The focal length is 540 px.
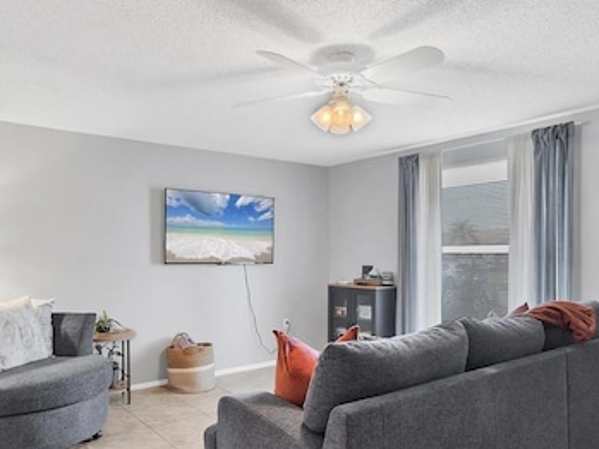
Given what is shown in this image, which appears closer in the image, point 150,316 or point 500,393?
point 500,393

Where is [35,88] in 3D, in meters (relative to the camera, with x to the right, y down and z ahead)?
(-1.68, -0.86, 3.44)

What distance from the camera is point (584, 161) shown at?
13.5ft

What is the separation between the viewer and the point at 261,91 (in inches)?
143

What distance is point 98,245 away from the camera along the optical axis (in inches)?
181

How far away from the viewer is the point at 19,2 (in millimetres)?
2393

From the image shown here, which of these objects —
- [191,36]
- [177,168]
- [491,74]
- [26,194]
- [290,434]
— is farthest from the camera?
[177,168]

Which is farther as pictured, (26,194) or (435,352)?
(26,194)

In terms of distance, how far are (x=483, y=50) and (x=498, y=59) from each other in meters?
0.17

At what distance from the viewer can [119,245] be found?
472 centimetres

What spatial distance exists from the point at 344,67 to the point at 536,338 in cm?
170

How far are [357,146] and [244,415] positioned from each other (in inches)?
141

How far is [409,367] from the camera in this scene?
2012mm

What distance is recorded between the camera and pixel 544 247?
4.18m

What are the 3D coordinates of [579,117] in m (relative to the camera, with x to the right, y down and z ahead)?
(2.08, -0.78, 4.14)

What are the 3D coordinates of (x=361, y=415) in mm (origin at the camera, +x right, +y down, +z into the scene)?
(204, 635, 1726)

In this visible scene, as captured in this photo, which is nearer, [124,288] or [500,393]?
[500,393]

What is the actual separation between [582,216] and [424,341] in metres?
2.57

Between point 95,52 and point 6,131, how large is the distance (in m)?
1.78

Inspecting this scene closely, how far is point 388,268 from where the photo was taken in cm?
554

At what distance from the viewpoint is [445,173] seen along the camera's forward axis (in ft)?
17.0

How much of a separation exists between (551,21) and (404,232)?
2.84 meters

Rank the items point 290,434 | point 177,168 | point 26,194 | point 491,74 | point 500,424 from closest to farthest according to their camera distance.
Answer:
point 290,434 < point 500,424 < point 491,74 < point 26,194 < point 177,168
